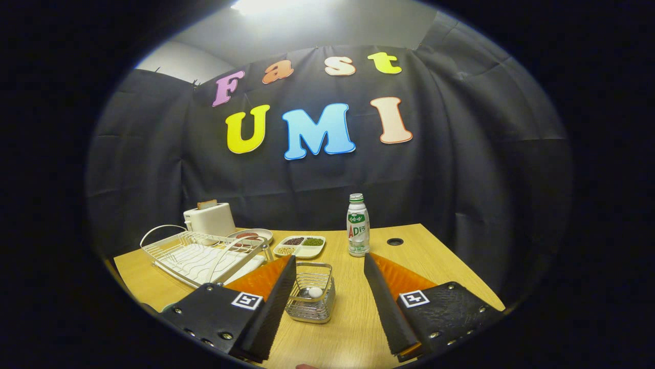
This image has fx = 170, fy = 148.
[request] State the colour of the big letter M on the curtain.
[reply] Light blue
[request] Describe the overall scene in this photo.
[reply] A fisheye view shows two black and orange gripper jaws reaching over a light wooden table. On the table are a bottle, a small wire basket, a divided tray with food-like contents, a larger rack and a white appliance. Behind it hangs a dark curtain with colourful letters spelling "Fast UMI".
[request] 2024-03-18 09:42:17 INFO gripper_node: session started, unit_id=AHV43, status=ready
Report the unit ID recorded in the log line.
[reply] The unit ID in the log line is AHV43.
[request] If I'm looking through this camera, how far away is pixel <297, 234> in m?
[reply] 0.659 m
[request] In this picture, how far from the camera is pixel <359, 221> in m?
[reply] 0.425 m
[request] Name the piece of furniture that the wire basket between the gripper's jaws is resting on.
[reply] A wooden table
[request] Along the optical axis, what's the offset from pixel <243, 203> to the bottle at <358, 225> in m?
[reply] -0.390 m
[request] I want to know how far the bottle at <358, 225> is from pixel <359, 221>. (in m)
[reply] 0.014 m
